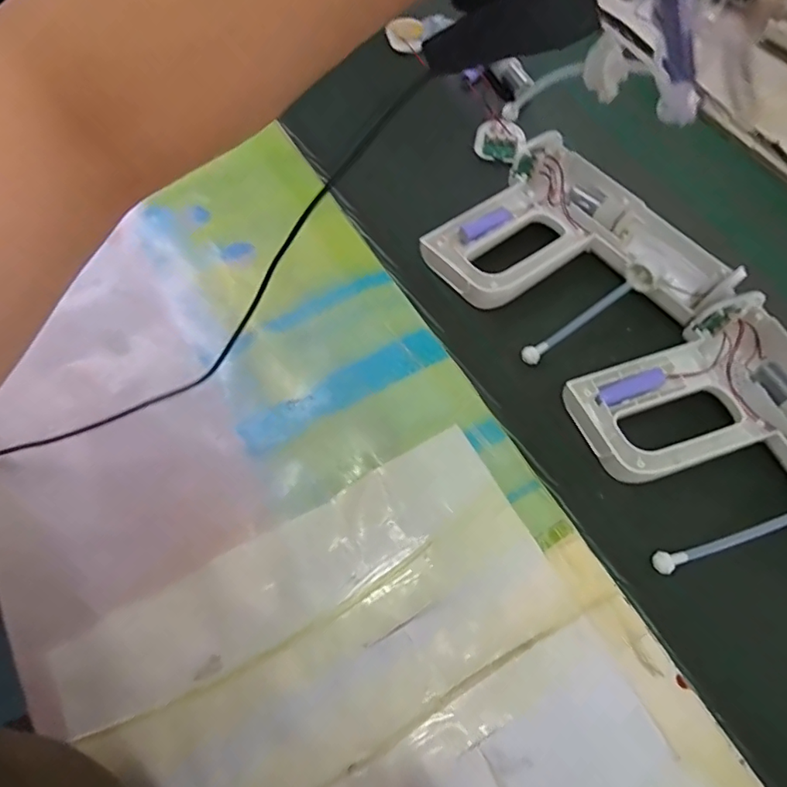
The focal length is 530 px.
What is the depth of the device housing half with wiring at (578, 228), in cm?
44.6
